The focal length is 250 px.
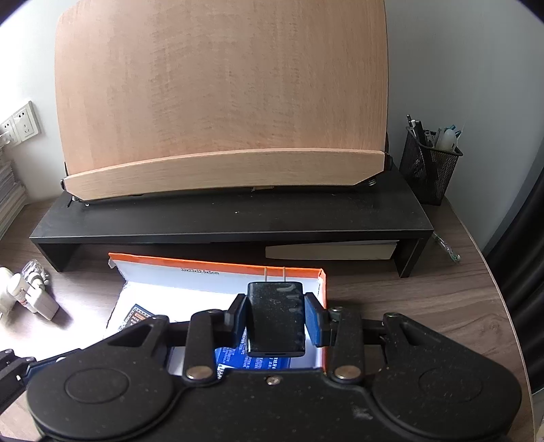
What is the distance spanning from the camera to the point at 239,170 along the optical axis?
0.234 metres

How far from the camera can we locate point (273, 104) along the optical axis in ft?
0.698

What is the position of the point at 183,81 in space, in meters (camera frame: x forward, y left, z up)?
(0.200, 0.087, 0.151)

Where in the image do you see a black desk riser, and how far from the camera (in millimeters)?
(238, 221), 223 millimeters

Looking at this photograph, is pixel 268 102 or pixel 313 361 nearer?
pixel 313 361

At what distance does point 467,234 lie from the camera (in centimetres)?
29.7

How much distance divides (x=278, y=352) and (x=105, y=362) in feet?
0.281

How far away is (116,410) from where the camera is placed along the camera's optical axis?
0.120 feet

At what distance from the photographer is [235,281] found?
0.234 metres

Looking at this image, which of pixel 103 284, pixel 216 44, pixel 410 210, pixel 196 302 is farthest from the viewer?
pixel 103 284

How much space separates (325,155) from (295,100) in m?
0.060

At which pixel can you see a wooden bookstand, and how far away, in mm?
(221, 102), 212 mm

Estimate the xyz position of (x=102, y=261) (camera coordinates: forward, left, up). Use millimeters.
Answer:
(296, 239, -33)

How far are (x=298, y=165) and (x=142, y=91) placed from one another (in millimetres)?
180

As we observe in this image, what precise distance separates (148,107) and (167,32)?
8.4 centimetres

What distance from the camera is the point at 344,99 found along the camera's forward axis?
20.6 cm

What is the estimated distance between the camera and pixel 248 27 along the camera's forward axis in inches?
6.77

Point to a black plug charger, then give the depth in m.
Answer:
[275,316], 0.127 m

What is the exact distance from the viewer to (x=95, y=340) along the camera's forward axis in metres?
0.214

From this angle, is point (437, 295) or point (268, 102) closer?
point (268, 102)

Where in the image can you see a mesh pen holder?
(430,167)
